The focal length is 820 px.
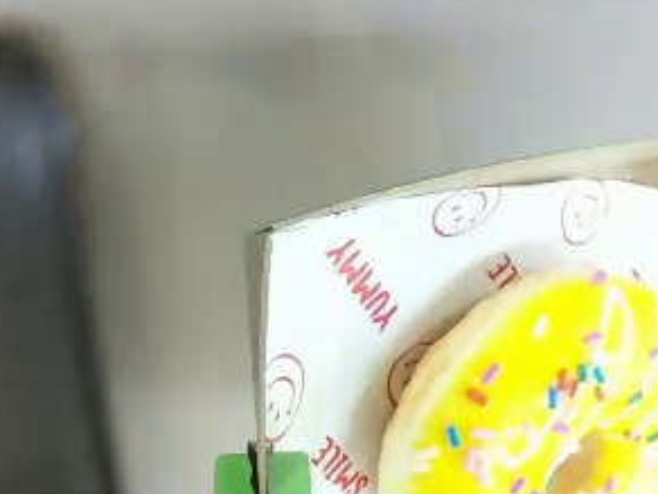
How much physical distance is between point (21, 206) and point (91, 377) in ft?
0.270

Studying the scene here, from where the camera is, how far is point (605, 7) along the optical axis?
34.0 centimetres

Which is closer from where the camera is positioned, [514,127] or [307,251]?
[307,251]

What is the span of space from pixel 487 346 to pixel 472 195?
0.030 meters

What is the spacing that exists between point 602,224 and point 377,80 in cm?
18.1

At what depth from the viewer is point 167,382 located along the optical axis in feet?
1.176

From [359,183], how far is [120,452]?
0.166 meters

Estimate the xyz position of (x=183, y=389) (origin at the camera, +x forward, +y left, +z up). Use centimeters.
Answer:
(36.0, 6.5, -6.4)

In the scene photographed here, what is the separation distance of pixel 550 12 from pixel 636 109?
0.200 ft

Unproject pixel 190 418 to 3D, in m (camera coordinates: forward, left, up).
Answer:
(0.364, 0.063, -0.078)

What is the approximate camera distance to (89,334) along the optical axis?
1.134 feet

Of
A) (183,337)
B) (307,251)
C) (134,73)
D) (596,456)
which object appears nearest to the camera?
(307,251)

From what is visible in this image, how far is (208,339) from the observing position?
1.165 ft

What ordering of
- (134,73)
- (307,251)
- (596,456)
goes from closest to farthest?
1. (307,251)
2. (596,456)
3. (134,73)

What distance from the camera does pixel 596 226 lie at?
0.171 metres

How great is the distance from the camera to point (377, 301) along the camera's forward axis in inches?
6.25

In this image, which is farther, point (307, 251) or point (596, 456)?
point (596, 456)

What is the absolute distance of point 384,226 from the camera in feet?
0.506

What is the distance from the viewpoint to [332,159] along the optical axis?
1.121ft

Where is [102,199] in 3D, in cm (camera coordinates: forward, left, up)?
(33.4, 9.5, 2.0)

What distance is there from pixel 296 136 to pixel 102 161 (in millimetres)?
82

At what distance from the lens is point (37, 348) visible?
0.343m

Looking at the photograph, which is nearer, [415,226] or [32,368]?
[415,226]
